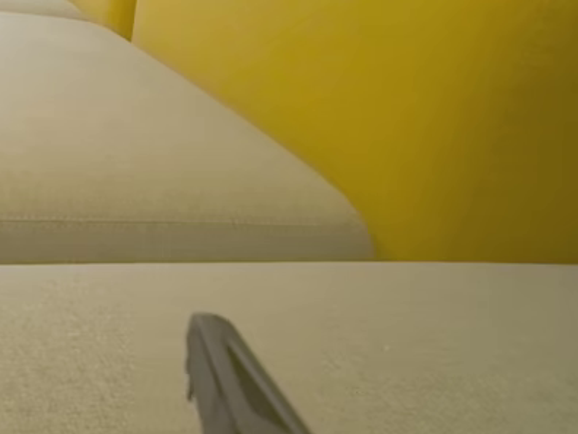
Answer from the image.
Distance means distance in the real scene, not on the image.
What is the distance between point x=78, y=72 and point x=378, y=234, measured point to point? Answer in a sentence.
The distance of point x=78, y=72 from point x=378, y=234 is about 50.7 cm.
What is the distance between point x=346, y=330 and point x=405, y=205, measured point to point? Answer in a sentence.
The distance of point x=346, y=330 from point x=405, y=205 is about 40.5 cm.
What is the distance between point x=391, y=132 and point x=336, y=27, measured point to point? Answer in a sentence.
The distance of point x=391, y=132 from point x=336, y=27 is about 18.9 cm.
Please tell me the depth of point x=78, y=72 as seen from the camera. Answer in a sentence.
Point x=78, y=72 appears at a camera distance of 106.1 cm.
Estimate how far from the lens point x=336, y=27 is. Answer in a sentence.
Measured from the camera, point x=336, y=27 is 97.1 cm away.
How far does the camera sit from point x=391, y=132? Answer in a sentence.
Point x=391, y=132 lies at roughly 86.0 cm from the camera.
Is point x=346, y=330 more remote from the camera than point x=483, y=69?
no
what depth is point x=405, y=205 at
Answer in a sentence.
The estimated depth of point x=405, y=205 from the camera is 83.8 cm.
